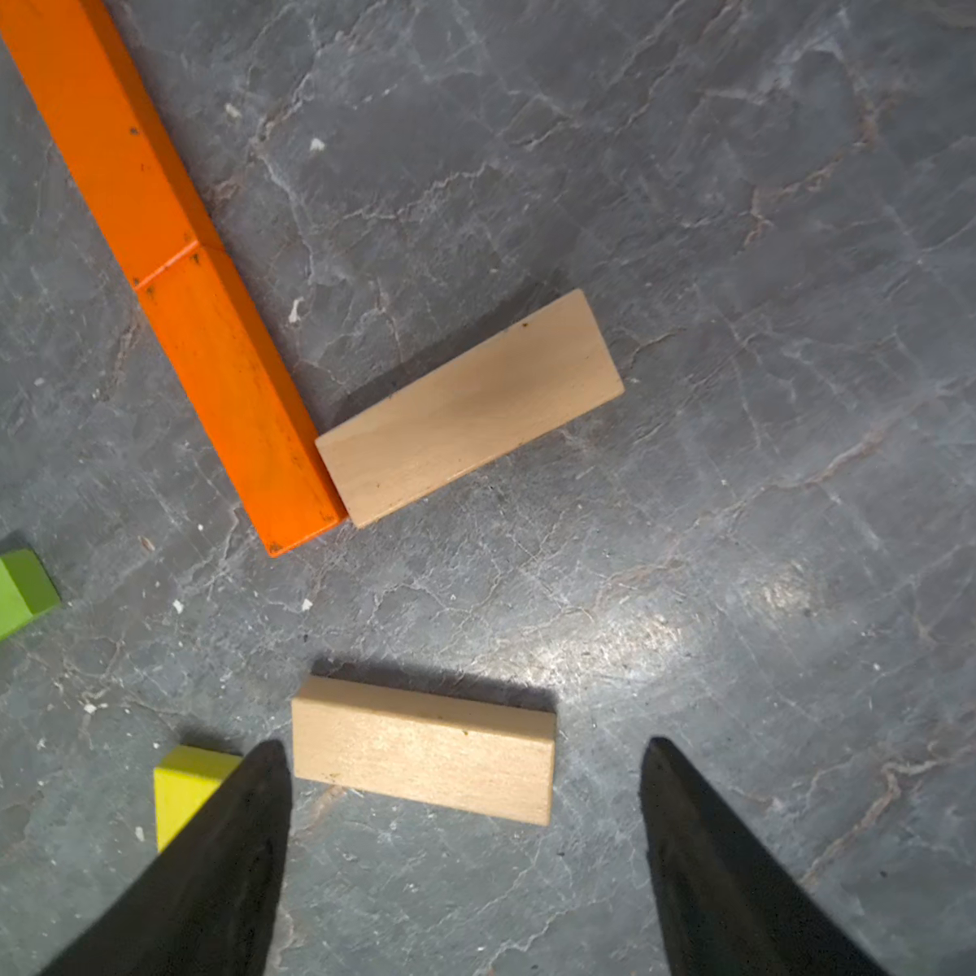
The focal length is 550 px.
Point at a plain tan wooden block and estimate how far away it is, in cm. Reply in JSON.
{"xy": [439, 750], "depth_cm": 18.2}
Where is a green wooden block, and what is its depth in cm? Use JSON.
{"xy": [5, 594], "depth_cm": 21.0}
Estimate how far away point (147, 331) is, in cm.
19.6
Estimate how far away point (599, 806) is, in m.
0.192
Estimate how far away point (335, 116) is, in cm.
17.1
